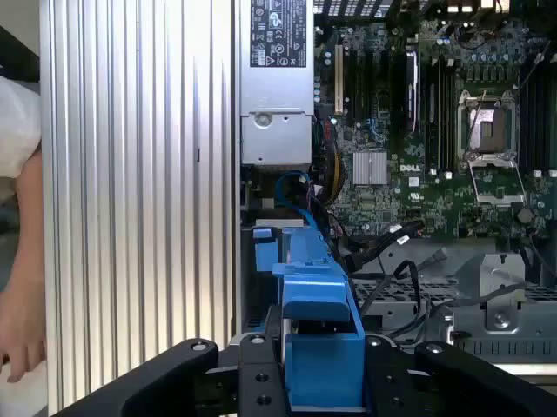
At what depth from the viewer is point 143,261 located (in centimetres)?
48.6

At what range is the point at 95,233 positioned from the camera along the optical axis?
1.588 feet

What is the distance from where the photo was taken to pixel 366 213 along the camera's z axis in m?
0.45

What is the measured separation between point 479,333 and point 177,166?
42.6 cm

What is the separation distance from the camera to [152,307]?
19.20 inches

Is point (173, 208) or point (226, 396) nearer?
point (226, 396)

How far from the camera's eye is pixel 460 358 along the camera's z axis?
10.3cm

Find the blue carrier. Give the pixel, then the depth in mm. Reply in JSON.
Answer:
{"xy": [318, 334], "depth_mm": 106}

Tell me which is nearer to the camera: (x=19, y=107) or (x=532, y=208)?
(x=532, y=208)

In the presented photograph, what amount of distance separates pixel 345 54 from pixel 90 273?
46.0cm

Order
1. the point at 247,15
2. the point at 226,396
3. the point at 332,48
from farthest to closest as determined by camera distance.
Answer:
the point at 332,48
the point at 247,15
the point at 226,396

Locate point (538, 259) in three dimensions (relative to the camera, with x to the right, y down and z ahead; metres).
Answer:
(0.342, 0.062, 0.449)

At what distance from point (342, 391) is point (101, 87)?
1.689 feet

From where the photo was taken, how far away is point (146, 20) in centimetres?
47.5

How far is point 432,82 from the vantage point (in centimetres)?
42.8

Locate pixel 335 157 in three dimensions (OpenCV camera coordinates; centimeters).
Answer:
(6.1, -5.9, 37.1)

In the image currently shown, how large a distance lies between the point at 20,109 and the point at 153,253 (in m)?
0.28

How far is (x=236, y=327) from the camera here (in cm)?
31.4
